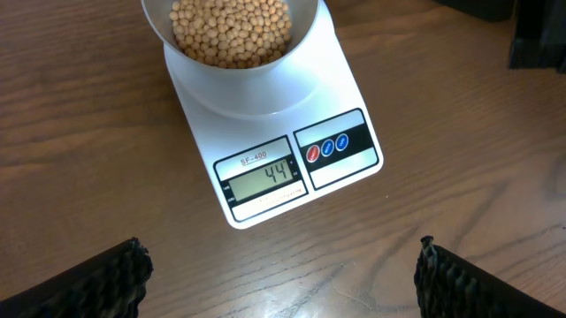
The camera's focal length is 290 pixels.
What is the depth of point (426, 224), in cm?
28.3
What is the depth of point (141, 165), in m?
0.25
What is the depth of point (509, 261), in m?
0.29
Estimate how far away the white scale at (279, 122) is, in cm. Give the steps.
True size ≈ 14.9 cm
Opposite edges: (193, 133), (350, 73)
Apparent size = sqrt((350 - 193)^2 + (133 - 73)^2) = 168 px
Distance = focal length * true size / apparent size = 290 * 14.9 / 168 = 25.7 cm
